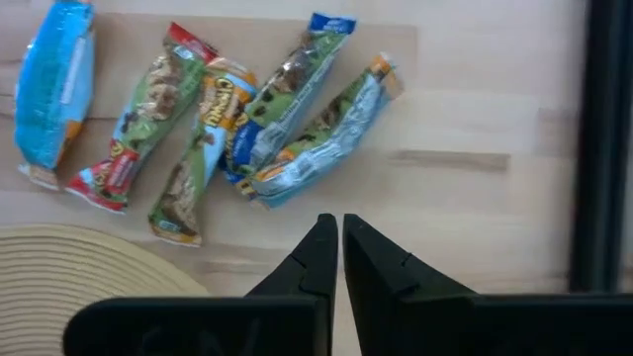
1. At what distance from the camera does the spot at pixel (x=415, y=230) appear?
The spot at pixel (x=415, y=230) sits about 22.9 cm away.
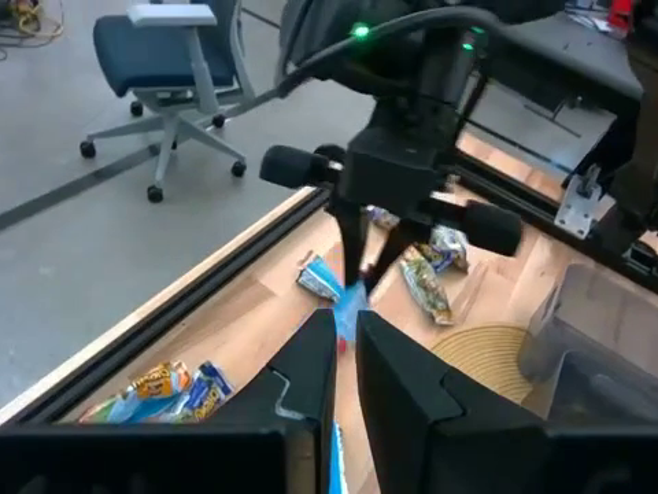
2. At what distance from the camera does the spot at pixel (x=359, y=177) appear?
The spot at pixel (x=359, y=177) sits about 26.6 cm away.
